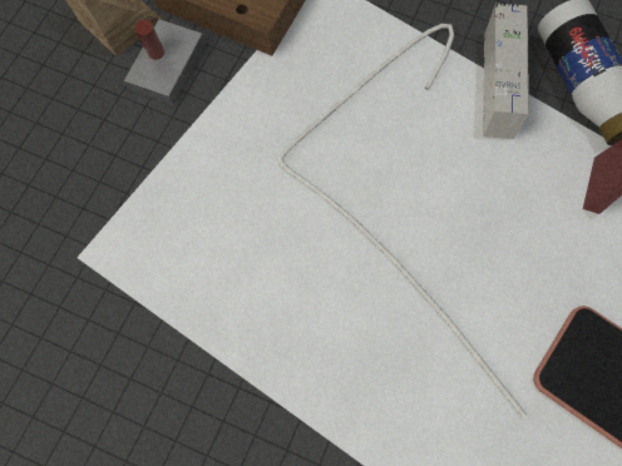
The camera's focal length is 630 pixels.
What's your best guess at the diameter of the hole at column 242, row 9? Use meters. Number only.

0.009

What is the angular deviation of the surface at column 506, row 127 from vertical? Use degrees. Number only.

0

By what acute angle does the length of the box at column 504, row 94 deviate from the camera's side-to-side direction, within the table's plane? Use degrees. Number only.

84

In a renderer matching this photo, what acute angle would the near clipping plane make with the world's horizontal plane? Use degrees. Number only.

18

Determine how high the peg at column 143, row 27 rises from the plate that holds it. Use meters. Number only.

0.032

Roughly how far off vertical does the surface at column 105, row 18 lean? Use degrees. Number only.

0

